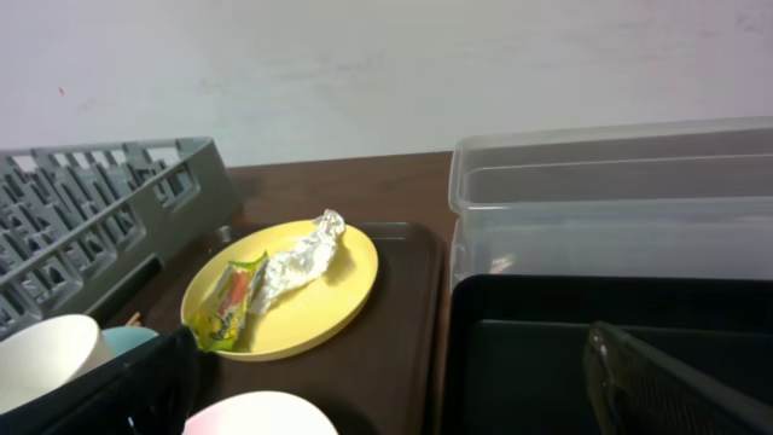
I need to line up with the plate near (x=267, y=412). How far sideways? Roughly is fine.
left by 7 cm

Determine whether the black tray near (x=522, y=315) is within 19 cm of the end-effector fingertips.
nope

In the wrist-mounted camera's picture, how far above or below the tool's aim does the plate near (x=267, y=412) appear? Roughly is fine.
down by 13 cm

How far to the side of the end effector does the cup near (x=60, y=348) lie? Roughly is fine.
left by 21 cm

Along the approach direction, how far is the cup near (x=60, y=348) past the fingertips? Roughly is fine.
~12 cm

